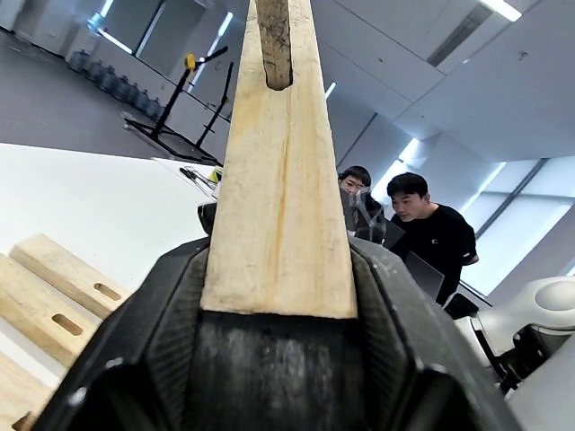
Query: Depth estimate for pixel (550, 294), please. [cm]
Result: ~27cm
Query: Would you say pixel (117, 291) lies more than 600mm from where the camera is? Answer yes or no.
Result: no
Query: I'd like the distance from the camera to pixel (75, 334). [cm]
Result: ~26cm
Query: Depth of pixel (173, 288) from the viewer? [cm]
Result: ~6cm
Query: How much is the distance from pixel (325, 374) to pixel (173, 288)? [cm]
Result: ~4cm
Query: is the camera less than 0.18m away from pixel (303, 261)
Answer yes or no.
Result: yes
